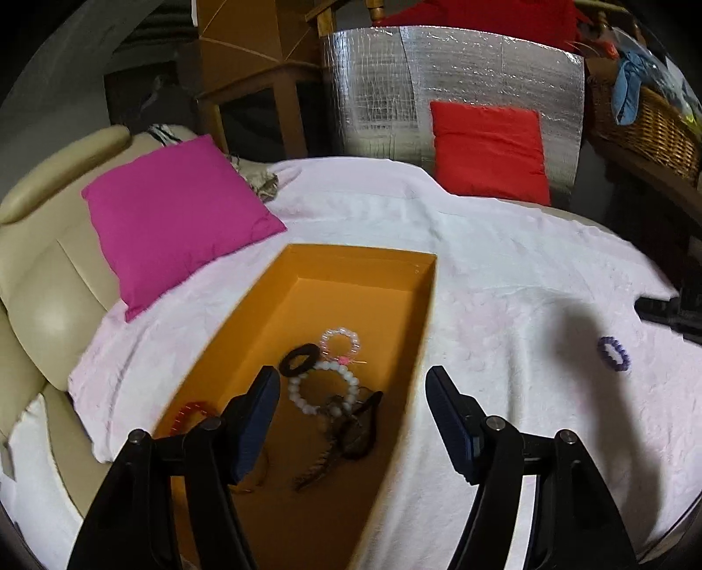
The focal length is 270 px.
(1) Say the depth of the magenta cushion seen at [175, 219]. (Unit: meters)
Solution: 0.433 meters
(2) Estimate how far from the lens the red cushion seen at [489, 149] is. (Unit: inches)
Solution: 26.8 inches
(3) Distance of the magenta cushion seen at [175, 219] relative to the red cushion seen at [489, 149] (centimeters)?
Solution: 89.1 centimeters
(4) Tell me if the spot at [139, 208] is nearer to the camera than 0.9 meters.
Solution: yes
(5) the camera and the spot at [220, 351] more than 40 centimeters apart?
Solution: no
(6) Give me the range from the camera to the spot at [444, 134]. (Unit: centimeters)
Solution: 75.2 centimeters
